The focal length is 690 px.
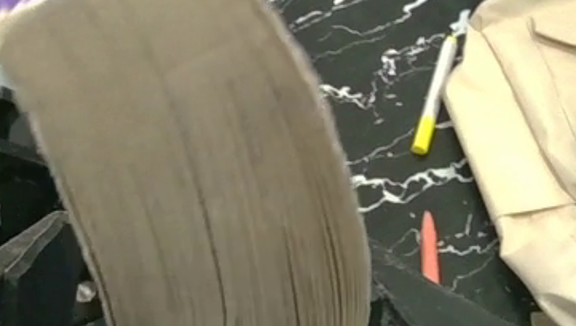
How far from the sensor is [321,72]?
651 mm

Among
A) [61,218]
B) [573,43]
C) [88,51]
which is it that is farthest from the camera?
[573,43]

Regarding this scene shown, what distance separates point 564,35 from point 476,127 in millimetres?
98

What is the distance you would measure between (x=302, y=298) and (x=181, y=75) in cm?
3.5

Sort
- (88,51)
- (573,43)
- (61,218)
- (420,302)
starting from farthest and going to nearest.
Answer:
1. (573,43)
2. (61,218)
3. (420,302)
4. (88,51)

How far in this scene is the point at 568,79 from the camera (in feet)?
1.734

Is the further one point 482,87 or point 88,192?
point 482,87

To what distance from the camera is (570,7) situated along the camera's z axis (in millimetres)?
555

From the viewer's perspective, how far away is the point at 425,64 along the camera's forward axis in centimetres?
62.2

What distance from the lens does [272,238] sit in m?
0.081

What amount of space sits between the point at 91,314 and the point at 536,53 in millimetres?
410

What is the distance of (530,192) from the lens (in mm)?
490

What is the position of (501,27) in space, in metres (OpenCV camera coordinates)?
(0.171, -0.109, 0.571)

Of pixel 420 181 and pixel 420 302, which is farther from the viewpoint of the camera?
pixel 420 181

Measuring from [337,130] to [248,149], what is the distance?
0.533 meters

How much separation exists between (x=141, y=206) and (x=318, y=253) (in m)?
0.022

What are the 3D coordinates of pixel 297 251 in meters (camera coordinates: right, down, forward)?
(0.001, 0.010, 0.083)

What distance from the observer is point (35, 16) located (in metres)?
0.061

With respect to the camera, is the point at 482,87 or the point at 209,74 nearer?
the point at 209,74

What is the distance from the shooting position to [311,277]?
0.282 ft

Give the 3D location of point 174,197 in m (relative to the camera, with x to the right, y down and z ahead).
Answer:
(-0.013, 0.004, 0.076)

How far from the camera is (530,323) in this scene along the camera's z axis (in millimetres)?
470
